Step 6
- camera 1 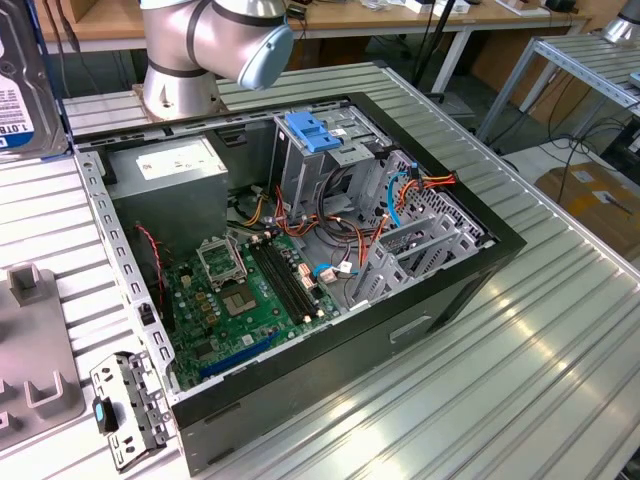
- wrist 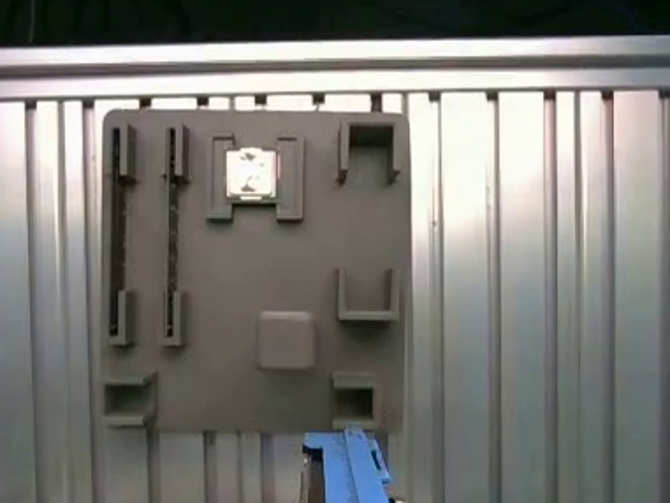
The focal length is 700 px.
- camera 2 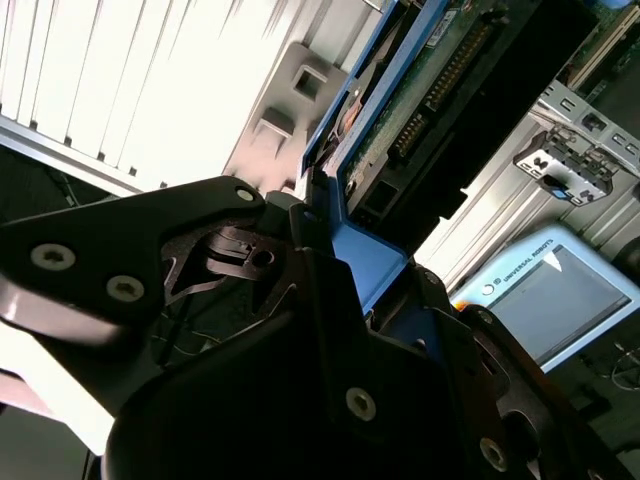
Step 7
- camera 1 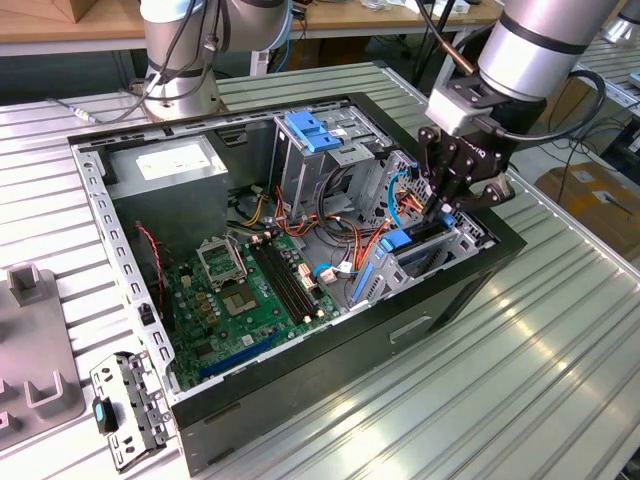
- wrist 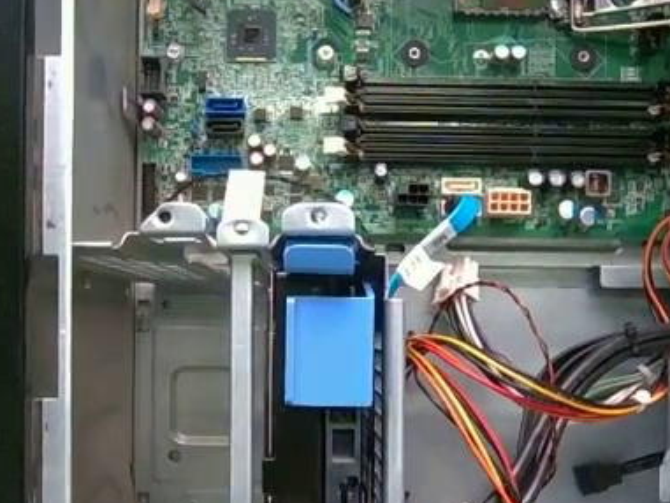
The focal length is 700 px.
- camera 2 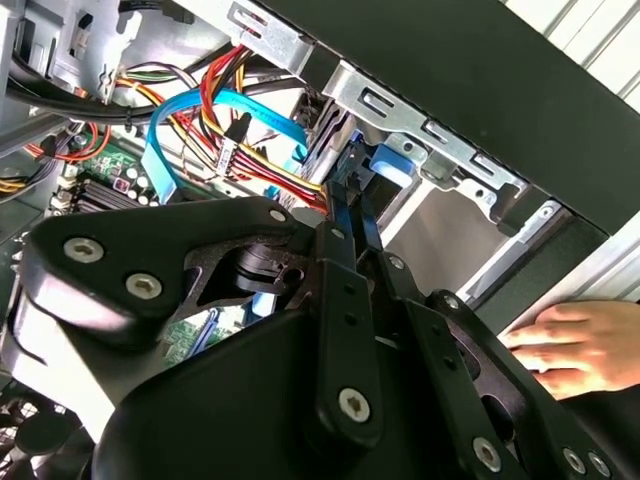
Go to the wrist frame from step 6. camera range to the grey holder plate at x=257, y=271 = 19 in
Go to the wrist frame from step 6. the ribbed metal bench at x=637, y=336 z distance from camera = 19 in
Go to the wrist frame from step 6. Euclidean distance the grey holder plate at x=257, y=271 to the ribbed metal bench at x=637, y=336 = 11 in
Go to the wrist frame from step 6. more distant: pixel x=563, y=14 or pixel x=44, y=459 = pixel x=563, y=14
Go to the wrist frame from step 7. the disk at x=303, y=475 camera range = 6 in
